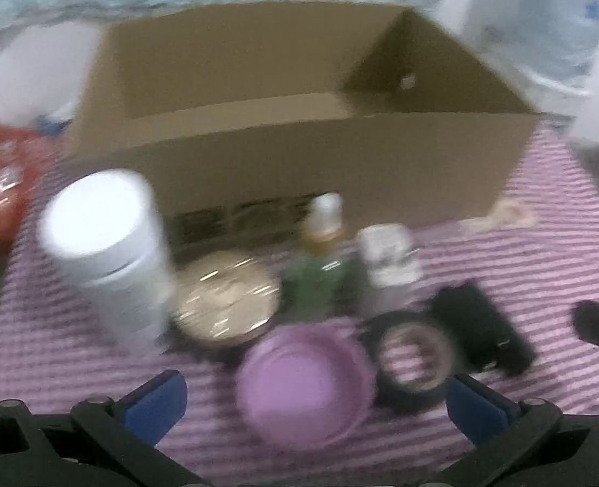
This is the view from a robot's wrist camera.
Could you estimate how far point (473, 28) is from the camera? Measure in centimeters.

~99.8 centimeters.

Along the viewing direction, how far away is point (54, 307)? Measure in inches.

~8.8 inches.

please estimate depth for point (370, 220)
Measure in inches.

~11.0 inches.

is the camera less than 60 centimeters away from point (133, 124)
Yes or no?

Yes.

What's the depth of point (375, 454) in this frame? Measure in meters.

~0.193 meters.

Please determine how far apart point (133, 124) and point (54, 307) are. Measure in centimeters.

~20.9 centimeters.

